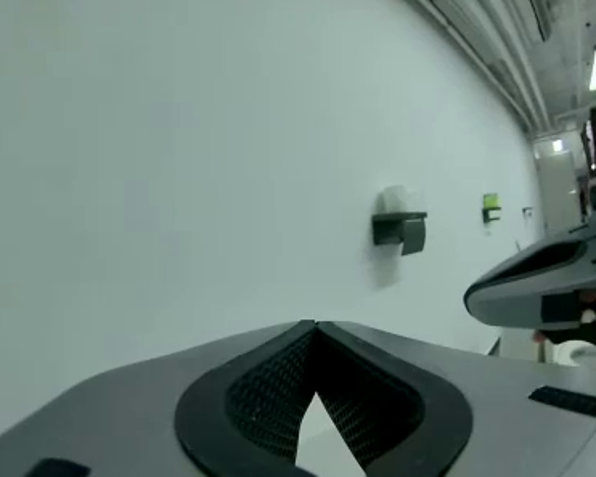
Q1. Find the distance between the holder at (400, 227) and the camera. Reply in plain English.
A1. The holder at (400, 227) appears at a camera distance of 69.4 centimetres.

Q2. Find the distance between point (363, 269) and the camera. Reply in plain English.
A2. Point (363, 269) appears at a camera distance of 73.2 centimetres.

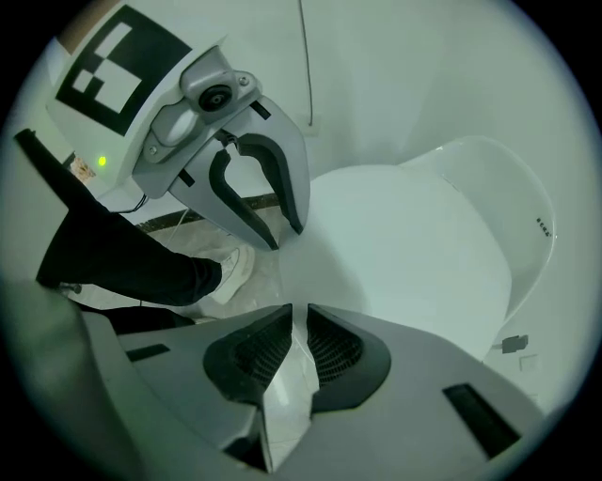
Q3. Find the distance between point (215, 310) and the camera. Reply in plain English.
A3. Point (215, 310) appears at a camera distance of 46.4 centimetres.

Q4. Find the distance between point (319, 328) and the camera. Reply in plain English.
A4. Point (319, 328) appears at a camera distance of 9.0 centimetres.

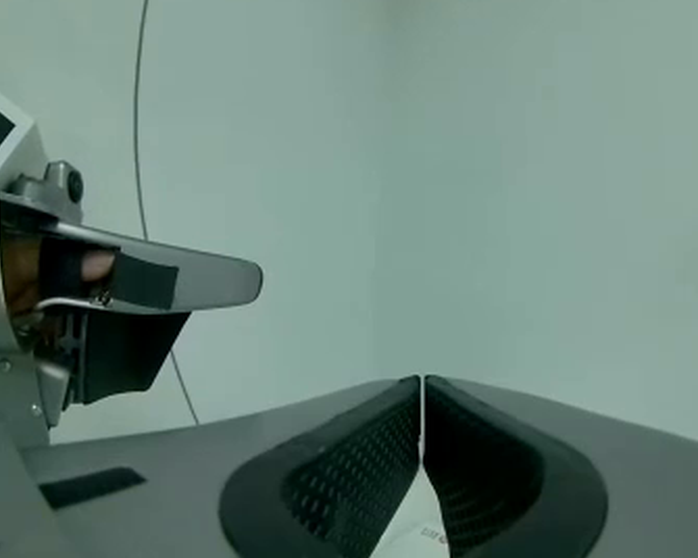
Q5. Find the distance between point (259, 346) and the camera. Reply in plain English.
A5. Point (259, 346) appears at a camera distance of 77.0 centimetres.

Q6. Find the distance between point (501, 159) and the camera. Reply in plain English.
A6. Point (501, 159) appears at a camera distance of 75.5 centimetres.

